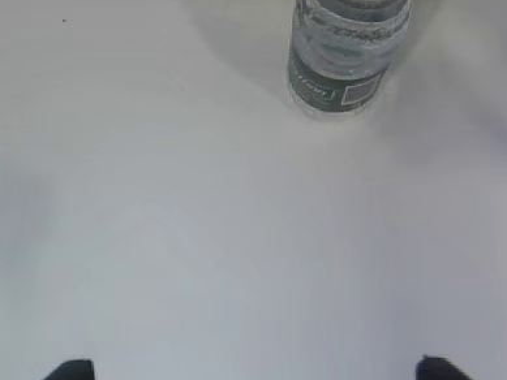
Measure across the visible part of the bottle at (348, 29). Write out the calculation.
Actual size ≈ 5.5 cm
Endpoints: (294, 23), (402, 35)
Size in the image = √((402 − 294)² + (35 − 23)²) = 109 px
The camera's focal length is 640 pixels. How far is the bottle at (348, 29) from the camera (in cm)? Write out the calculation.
Depth = focal length × actual size / size in the image = 640 × 5.5 / 109 = 32.3 cm
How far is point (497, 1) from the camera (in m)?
0.438
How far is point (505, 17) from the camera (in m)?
0.436
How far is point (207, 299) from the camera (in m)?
0.416
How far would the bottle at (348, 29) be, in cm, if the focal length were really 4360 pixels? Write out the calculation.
Depth = focal length × actual size / size in the image = 4360 × 5.5 / 109 = 220.0 cm
